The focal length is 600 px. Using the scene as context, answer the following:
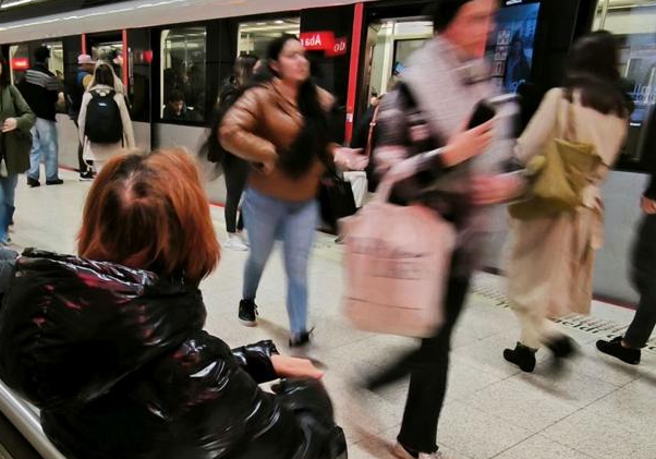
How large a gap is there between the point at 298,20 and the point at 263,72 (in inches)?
114

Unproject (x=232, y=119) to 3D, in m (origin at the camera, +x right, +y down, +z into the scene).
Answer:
(-0.44, -0.49, 2.70)

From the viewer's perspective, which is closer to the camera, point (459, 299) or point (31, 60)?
point (459, 299)

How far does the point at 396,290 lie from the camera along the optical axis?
6.66 ft

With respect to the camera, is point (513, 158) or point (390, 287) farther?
point (513, 158)

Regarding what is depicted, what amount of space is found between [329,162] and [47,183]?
6286 millimetres

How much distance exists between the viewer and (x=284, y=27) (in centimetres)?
581

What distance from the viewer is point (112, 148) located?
6.22 meters

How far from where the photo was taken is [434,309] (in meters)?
2.05

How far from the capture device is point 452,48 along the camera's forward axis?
2009 millimetres

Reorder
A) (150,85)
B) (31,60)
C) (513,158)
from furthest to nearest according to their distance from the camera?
(31,60)
(150,85)
(513,158)

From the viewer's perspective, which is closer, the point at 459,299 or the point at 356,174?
the point at 459,299

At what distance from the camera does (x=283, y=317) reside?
3.83 metres

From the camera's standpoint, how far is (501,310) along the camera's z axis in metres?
4.24

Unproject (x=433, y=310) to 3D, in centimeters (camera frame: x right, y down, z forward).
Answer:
(35, 28, 205)

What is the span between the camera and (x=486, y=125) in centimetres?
196

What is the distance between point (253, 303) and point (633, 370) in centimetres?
218

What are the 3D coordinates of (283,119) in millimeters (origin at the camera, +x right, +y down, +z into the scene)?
(-215, -502, 2779)

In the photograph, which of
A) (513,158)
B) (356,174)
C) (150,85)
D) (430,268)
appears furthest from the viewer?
(150,85)

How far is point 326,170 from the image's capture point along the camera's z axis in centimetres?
305

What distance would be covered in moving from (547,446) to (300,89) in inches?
75.6

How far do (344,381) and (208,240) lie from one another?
6.81ft

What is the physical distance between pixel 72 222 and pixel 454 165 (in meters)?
4.93
